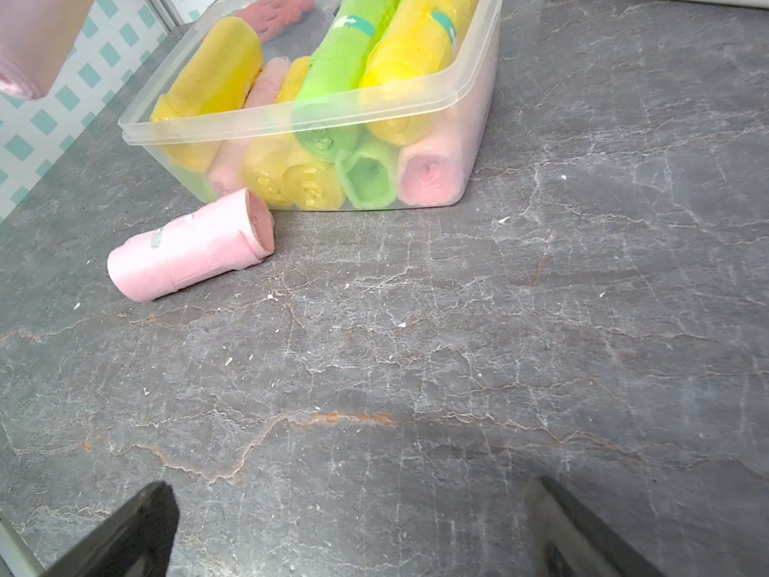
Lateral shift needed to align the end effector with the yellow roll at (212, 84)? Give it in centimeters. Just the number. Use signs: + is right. -11.9
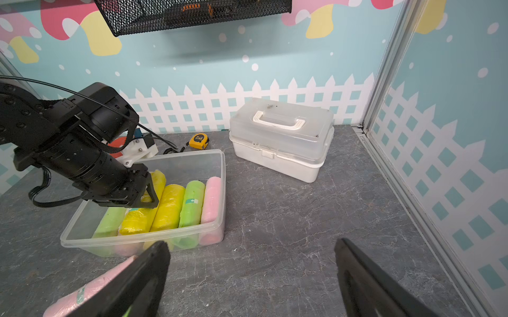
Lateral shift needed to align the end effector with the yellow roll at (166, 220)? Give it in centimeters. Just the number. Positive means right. -17.8
